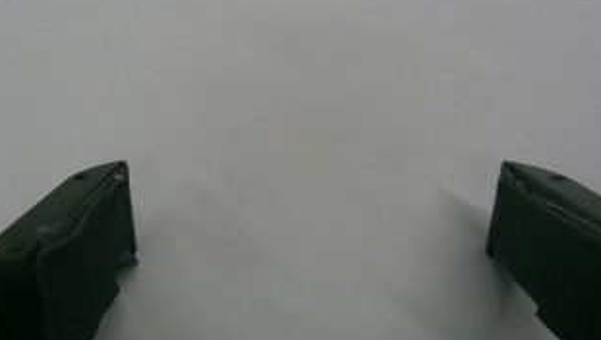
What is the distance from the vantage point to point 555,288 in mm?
73

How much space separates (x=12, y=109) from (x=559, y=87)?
0.161m

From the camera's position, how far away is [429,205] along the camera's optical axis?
11.0 centimetres

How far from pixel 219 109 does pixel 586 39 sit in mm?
120

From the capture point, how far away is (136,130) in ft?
0.373

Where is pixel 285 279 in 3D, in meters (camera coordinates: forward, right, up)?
(0.099, -0.004, -0.025)

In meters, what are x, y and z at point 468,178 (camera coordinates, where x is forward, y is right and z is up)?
(0.114, 0.044, -0.002)

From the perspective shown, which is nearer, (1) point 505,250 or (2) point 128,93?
(1) point 505,250

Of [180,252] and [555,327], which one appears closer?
[555,327]

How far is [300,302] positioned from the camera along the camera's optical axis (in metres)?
0.097

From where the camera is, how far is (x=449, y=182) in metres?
0.113

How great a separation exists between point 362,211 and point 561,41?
91 millimetres

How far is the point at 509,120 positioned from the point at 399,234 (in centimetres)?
5.0

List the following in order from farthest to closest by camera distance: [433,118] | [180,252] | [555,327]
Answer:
[433,118], [180,252], [555,327]

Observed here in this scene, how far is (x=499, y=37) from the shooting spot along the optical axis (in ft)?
0.450

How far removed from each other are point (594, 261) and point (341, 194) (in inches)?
2.20

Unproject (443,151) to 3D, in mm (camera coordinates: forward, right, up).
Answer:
(117, 39, 5)

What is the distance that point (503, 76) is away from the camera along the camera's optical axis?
5.12 inches

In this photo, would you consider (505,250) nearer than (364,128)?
Yes

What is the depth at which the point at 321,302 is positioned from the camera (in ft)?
0.320

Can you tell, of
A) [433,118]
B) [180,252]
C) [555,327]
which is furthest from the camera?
[433,118]

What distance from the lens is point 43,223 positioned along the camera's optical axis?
62mm

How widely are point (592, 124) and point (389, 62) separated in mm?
60
